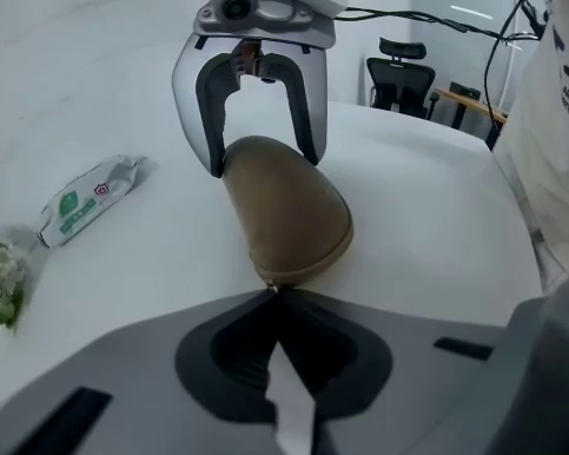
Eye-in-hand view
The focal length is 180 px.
Q: How far apart are the black office chair at [403, 84] and the white table at [427, 211] in real space, point to point?
A: 157.1 cm
Q: depth of the white table at [427, 211]
A: 14.5 cm
Q: How far is the black office chair at [403, 84] from me, looking through this camera?
A: 97.1 cm
Q: Between the point at [319, 73] and the point at [154, 265], what's closest to the camera?
A: The point at [319, 73]
Q: Measured from the camera, is the point at [144, 119] farther than the point at [269, 192]?
A: Yep
Q: How much farther off is the point at [118, 177] than the point at [392, 225]?
A: 4.7 cm
Q: How far from the camera would you say the point at [127, 315] is?
A: 10.6 cm
